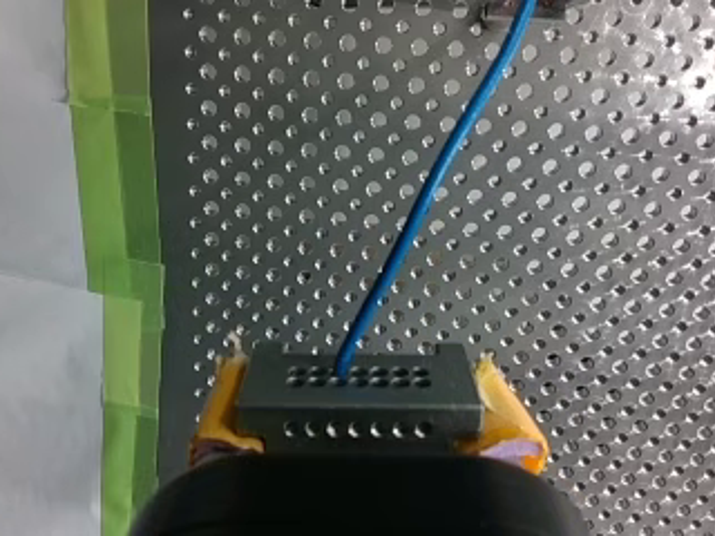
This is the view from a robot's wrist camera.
Input: Give me the range from the camera to the point at (537, 117). (Unit: inches)
Output: about 15.0 inches
Input: distance from the point at (345, 63) to the point at (582, 409)? (Unit: inches)
Output: about 10.3 inches
Input: depth of the point at (304, 27)
(Unit: inches)
Output: about 14.9 inches
Input: What's the distance from my viewpoint to the point at (662, 322)? (Unit: inches)
Output: about 16.2 inches
Input: From where this photo was taken, how far away is the point at (582, 409)? (Unit: inches)
Output: about 17.1 inches
Input: what depth is the point at (345, 63) at
(Unit: inches)
Output: about 15.0 inches
Input: From where this photo was taken, how far away is the point at (407, 155)? (Unit: inches)
Output: about 15.6 inches
